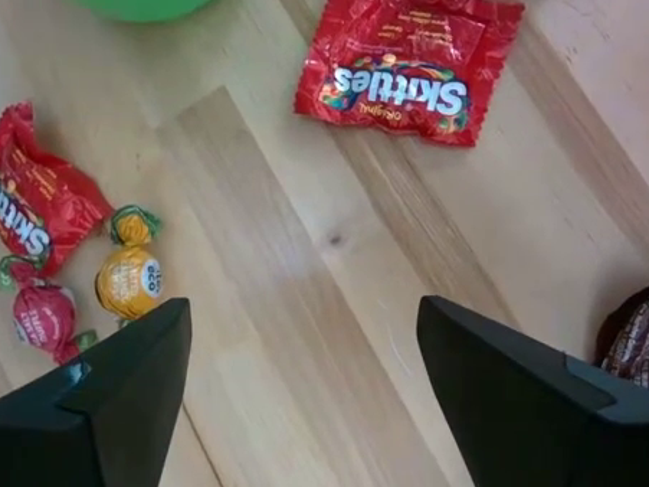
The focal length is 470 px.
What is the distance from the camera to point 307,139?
8.61 inches

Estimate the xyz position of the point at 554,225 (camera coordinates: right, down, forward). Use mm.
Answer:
(96, -8, 207)

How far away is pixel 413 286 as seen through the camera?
21.2 centimetres

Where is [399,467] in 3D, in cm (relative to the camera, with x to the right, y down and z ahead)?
(3.2, 9.8, 20.9)

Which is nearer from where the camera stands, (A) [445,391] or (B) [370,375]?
(A) [445,391]

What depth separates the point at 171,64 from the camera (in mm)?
227

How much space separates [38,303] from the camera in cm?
20.5

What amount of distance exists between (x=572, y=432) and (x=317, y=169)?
0.167 m

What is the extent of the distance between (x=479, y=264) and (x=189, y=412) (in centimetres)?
15.0

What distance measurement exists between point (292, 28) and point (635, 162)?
0.519ft

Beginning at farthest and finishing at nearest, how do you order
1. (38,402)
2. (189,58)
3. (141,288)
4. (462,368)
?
1. (189,58)
2. (141,288)
3. (462,368)
4. (38,402)

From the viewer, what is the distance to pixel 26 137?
0.720ft

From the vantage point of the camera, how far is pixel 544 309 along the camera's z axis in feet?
0.676

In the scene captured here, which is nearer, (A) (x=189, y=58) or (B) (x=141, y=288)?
(B) (x=141, y=288)

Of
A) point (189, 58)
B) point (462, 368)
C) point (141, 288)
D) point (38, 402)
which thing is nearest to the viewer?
point (38, 402)

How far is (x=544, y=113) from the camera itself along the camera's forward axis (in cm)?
20.9

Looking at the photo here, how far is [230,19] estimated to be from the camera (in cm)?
22.5

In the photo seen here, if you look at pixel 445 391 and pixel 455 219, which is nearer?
pixel 445 391

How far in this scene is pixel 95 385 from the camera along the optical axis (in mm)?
62

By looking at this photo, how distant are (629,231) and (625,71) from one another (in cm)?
6.6

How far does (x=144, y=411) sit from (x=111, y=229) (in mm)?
159

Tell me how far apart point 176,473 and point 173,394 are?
0.160 metres

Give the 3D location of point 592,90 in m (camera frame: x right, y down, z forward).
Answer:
(0.111, -0.064, 0.208)
